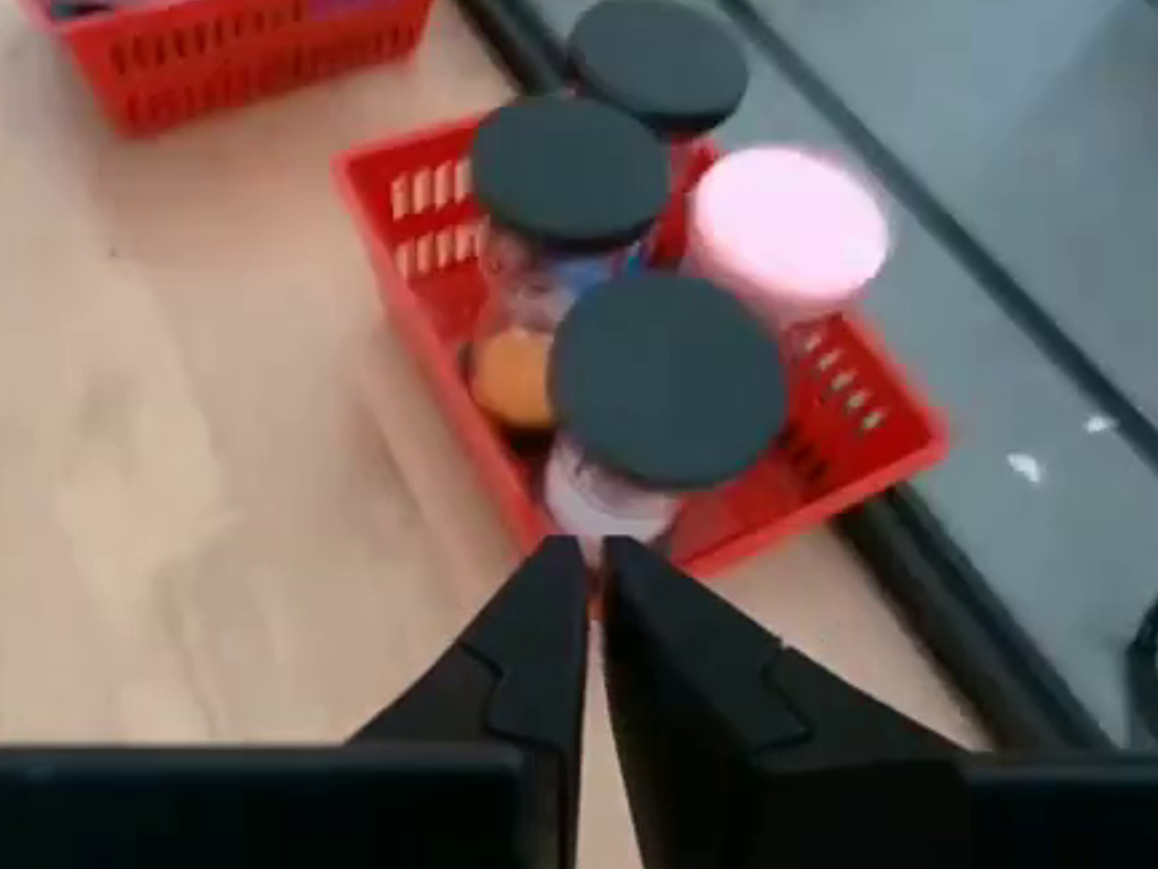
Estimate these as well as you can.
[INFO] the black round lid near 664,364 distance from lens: 16.3 cm
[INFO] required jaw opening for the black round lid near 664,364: 4.4 cm
